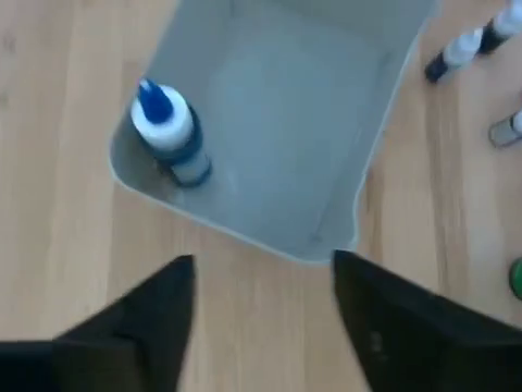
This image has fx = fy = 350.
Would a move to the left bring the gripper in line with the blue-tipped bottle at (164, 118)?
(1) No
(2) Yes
(2) Yes
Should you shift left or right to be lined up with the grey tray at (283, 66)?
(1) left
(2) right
(2) right
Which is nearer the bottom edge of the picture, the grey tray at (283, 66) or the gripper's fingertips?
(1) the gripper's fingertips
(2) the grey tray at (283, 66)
(1) the gripper's fingertips
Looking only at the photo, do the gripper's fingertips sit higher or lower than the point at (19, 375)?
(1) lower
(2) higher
(2) higher
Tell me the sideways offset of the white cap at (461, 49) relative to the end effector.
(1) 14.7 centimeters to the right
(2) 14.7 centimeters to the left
(1) 14.7 centimeters to the right
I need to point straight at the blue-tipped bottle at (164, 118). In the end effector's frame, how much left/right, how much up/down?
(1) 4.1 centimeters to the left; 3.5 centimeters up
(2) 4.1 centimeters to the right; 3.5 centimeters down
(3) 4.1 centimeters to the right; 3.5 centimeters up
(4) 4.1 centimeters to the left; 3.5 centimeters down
(1) 4.1 centimeters to the left; 3.5 centimeters up
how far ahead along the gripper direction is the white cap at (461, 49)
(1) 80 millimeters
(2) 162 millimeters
(2) 162 millimeters
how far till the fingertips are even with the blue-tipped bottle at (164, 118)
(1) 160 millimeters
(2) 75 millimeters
(2) 75 millimeters
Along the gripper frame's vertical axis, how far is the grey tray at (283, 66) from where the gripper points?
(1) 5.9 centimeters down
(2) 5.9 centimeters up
(2) 5.9 centimeters up
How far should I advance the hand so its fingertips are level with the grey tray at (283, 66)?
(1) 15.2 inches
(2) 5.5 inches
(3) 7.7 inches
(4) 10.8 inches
(3) 7.7 inches
